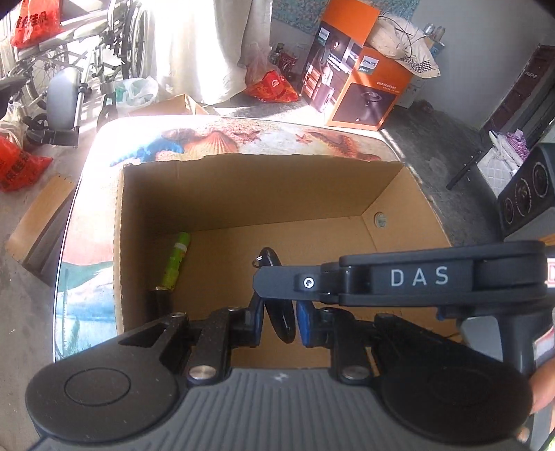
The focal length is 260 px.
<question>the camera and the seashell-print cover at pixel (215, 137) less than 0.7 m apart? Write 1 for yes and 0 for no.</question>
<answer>1</answer>
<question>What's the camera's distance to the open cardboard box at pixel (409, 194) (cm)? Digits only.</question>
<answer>29.0</answer>
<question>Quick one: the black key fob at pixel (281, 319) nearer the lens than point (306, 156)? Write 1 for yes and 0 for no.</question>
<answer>1</answer>
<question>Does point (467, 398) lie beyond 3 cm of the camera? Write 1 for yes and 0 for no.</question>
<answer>1</answer>
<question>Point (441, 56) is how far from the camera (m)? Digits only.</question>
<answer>1.582</answer>
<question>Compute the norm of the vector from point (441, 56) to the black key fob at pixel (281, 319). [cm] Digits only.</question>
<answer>263.5</answer>
